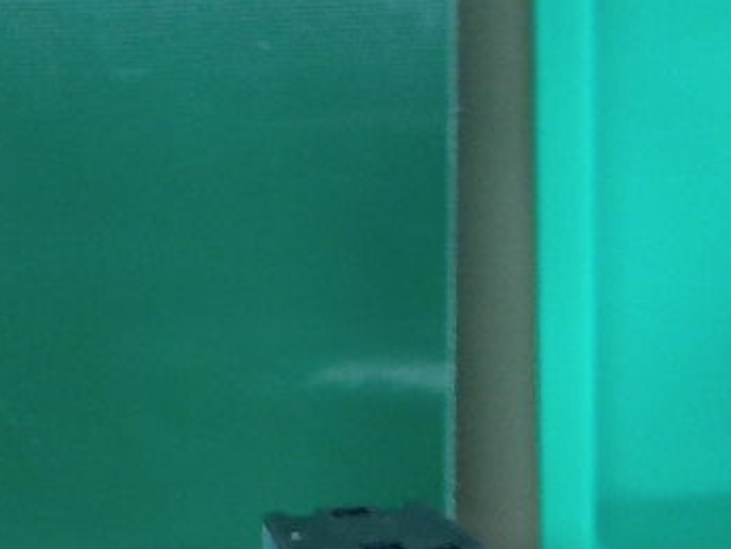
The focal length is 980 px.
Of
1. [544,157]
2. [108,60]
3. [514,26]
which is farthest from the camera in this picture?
[514,26]

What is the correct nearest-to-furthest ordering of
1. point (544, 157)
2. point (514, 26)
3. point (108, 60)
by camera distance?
1. point (108, 60)
2. point (544, 157)
3. point (514, 26)

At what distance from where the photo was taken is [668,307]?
0.919ft

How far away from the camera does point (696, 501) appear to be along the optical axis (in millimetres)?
289

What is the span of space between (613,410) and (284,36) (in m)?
0.152

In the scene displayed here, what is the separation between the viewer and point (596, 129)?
0.271 metres

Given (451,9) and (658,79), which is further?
(658,79)

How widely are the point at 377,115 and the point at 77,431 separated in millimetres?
89

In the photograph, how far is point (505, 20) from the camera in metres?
0.266

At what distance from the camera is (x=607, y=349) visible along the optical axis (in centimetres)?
28.0

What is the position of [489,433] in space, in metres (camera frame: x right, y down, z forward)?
(0.036, 0.046, 0.281)

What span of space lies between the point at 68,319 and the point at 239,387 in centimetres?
3.7

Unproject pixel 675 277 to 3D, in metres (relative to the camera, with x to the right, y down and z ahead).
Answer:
(0.087, 0.001, 0.279)

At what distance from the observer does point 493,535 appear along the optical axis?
28.5 cm

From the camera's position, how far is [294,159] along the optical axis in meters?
0.196

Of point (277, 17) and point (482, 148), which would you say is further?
point (482, 148)

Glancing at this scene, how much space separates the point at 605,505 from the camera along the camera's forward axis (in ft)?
0.938

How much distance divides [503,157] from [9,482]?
0.153 metres

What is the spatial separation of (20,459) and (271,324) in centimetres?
5.9

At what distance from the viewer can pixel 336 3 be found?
0.192 m

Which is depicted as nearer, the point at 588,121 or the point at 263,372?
the point at 263,372

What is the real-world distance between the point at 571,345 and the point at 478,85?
0.243 ft

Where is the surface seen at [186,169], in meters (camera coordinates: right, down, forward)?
(-0.035, -0.021, 0.194)
